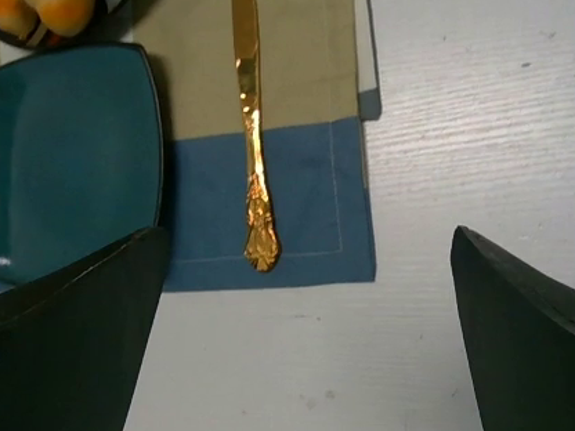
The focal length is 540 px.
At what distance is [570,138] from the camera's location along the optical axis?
0.942ft

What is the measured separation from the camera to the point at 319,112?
1.154ft

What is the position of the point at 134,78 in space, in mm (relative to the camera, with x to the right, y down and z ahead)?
(-109, -99, 392)

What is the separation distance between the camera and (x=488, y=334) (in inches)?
4.55

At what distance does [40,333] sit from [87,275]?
0.020 metres

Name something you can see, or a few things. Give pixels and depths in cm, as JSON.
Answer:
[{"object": "teal square plate", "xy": [68, 156], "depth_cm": 42.7}]

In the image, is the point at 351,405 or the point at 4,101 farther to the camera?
the point at 4,101

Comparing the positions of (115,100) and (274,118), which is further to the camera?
(115,100)

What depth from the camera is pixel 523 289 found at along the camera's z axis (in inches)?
3.83

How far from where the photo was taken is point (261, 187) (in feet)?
1.214

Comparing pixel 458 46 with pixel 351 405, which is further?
pixel 351 405

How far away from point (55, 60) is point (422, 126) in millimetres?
289

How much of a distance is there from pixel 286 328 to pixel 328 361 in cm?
3.5

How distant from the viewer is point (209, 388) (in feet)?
1.278

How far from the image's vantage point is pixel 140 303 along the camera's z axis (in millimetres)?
137

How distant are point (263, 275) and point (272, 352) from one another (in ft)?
0.169

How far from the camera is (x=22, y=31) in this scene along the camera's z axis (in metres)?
0.434

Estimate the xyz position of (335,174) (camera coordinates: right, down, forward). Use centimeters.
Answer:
(3.1, -2.7, 34.7)
